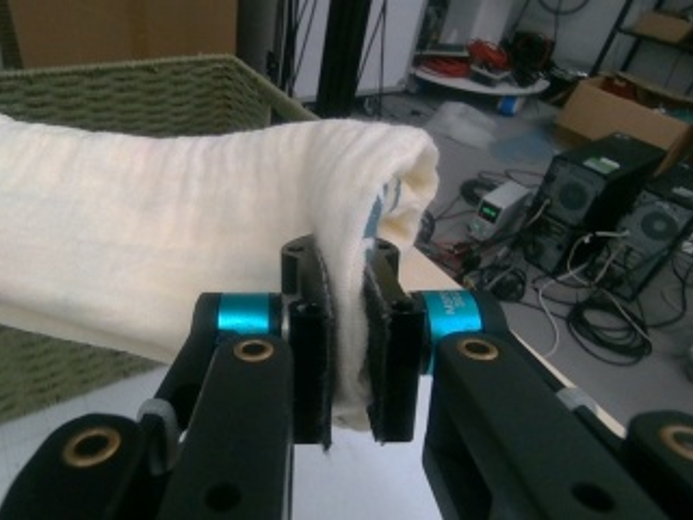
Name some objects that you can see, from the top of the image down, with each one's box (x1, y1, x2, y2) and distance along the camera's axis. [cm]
black cable: [459, 178, 500, 206], 184.6 cm
black cable: [567, 297, 652, 366], 130.0 cm

